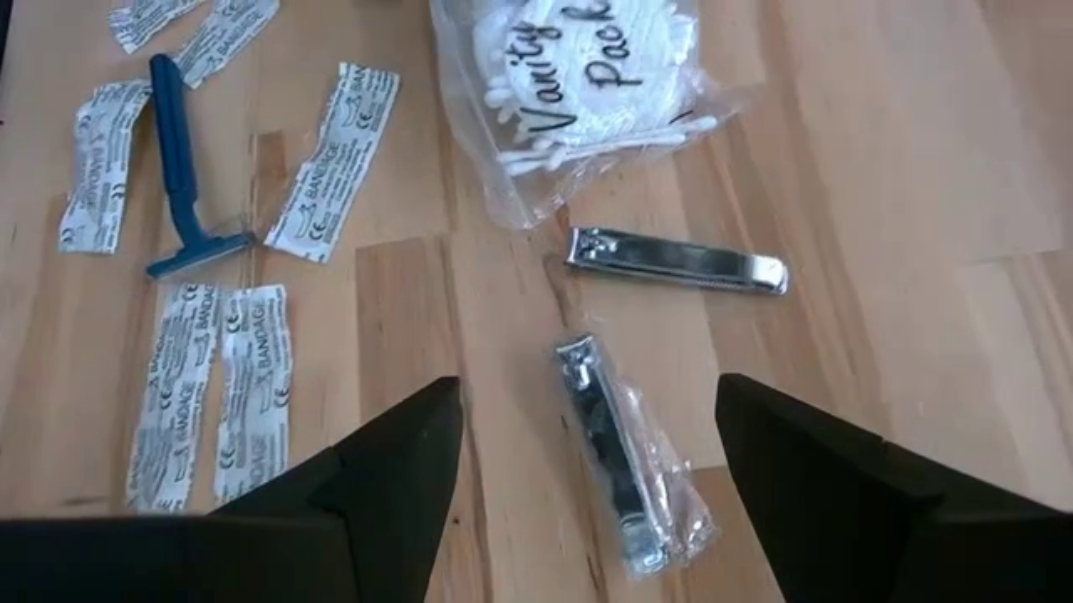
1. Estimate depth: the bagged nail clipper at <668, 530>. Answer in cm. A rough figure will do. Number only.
17
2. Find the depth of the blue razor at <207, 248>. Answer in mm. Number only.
215
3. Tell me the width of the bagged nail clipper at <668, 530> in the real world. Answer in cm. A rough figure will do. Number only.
3
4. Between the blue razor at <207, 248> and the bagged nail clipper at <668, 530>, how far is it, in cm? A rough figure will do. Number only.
20
